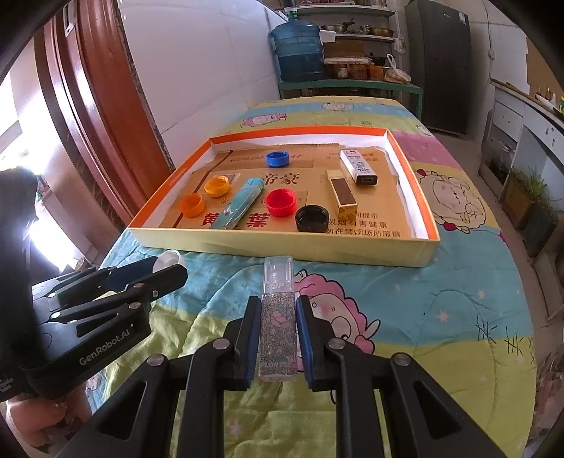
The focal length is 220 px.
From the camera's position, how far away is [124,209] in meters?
0.333

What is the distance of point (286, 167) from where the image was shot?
0.865 ft

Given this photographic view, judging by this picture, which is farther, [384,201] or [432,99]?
[432,99]

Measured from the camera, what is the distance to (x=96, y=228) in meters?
0.468

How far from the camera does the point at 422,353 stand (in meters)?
0.108

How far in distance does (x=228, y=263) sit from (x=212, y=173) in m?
0.165

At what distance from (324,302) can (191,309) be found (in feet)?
0.345

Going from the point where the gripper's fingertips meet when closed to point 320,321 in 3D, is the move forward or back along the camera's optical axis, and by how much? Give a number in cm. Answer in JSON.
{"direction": "back", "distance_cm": 3.2}

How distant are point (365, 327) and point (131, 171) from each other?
0.380 m

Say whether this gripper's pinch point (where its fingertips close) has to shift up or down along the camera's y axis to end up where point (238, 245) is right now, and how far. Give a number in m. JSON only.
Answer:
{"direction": "up", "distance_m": 0.037}

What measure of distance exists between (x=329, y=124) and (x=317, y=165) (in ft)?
0.627

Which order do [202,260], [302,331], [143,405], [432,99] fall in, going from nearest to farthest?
1. [143,405]
2. [302,331]
3. [202,260]
4. [432,99]

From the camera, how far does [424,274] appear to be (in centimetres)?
14.5

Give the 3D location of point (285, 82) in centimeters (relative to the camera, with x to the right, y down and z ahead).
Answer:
(3.1, -92.3, 96.6)

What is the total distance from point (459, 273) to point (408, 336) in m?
0.078

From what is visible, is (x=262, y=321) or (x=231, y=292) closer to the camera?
(x=262, y=321)

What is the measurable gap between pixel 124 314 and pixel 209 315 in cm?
8.1

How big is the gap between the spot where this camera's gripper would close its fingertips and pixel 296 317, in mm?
18

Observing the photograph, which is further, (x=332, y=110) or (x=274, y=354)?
(x=332, y=110)

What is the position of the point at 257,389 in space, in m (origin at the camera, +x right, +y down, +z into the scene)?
(-0.014, 0.091, 0.115)

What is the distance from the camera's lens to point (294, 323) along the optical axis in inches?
4.42

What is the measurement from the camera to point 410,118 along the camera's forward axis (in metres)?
0.395

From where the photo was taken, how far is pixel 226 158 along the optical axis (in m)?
0.330

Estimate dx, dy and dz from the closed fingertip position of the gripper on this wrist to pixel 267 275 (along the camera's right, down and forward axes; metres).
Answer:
(-0.009, -0.018, 0.008)

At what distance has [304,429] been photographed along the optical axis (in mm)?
93

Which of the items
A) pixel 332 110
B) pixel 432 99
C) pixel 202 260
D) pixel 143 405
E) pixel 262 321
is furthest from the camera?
pixel 432 99

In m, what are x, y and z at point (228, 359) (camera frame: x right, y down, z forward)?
(-0.020, 0.044, 0.074)
